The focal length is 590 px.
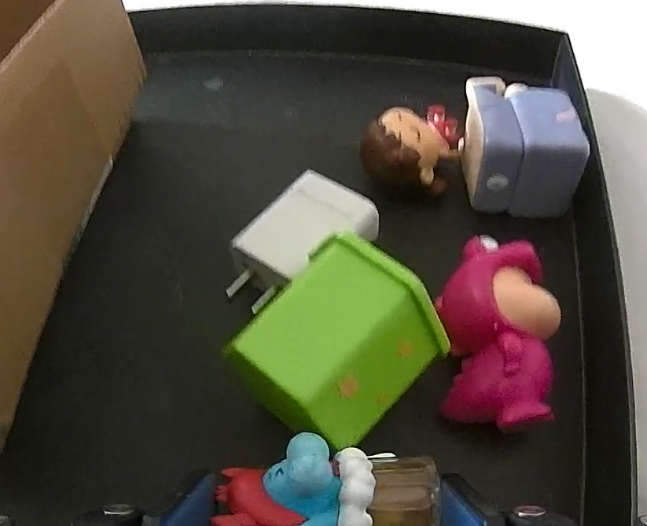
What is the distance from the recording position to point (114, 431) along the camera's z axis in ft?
0.599

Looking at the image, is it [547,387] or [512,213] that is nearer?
[547,387]

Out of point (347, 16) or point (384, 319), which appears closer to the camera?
point (384, 319)

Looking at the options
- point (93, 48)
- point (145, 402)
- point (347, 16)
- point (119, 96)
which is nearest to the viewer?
point (145, 402)

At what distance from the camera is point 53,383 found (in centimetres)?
19.6

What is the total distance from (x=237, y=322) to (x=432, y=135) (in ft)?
0.351

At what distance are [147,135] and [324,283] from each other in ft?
0.539

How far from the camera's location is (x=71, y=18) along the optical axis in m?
0.201

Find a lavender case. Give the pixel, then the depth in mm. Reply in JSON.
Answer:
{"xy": [531, 154], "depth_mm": 208}

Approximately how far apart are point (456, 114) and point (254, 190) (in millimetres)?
108

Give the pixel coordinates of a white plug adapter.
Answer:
(303,233)

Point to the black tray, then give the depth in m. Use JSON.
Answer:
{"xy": [597, 375], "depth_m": 0.174}

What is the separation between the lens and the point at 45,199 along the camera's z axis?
198 millimetres

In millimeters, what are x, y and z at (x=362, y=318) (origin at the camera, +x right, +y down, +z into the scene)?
(11, 15, 158)

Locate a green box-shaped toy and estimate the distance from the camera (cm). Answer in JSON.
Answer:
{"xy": [338, 339], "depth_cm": 15.4}

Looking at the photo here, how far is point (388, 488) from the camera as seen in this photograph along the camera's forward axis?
4.69 inches

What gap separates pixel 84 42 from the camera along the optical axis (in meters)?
0.212

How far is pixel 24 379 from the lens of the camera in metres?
0.183

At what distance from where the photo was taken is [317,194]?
0.222 metres

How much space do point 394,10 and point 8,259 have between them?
0.225 m

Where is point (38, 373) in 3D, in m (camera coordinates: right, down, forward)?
(-0.107, 0.039, 0.198)

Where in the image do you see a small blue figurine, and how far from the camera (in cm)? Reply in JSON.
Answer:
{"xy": [303, 505], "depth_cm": 11.7}
